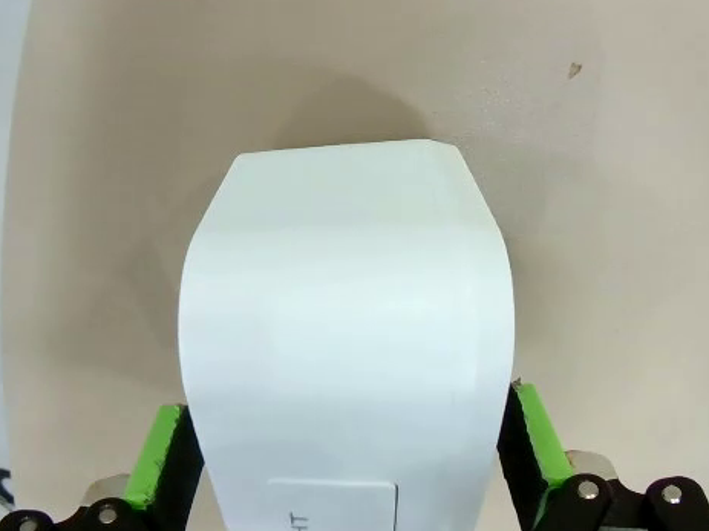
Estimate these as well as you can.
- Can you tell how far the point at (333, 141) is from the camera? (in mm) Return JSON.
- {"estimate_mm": 133}
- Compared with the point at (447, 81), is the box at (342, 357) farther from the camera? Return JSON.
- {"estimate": false}
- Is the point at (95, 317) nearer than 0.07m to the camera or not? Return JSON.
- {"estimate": false}
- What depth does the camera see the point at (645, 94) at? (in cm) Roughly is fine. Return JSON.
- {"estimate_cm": 13}
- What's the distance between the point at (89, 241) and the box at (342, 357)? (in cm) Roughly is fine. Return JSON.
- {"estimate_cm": 10}
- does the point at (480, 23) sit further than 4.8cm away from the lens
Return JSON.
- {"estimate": true}
